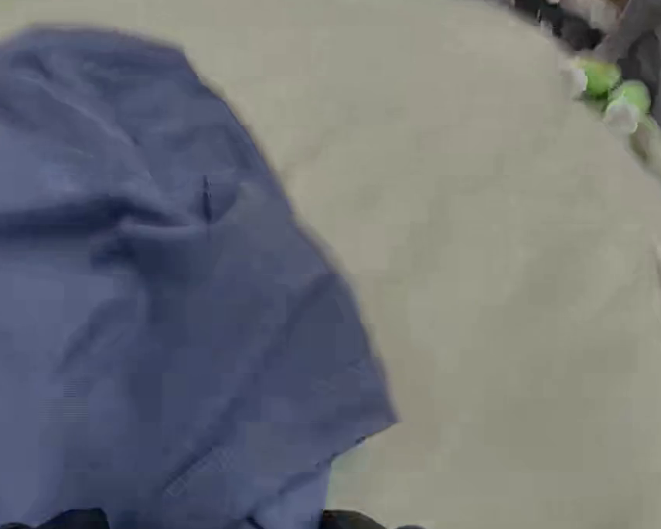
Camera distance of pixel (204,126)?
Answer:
0.259 meters or so.
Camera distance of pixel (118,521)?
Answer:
0.120 meters or so.
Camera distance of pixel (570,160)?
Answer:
0.310 meters or so.
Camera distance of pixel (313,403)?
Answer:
0.169 meters or so.
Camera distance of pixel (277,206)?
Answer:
0.221 meters or so.
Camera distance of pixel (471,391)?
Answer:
0.152 meters or so.
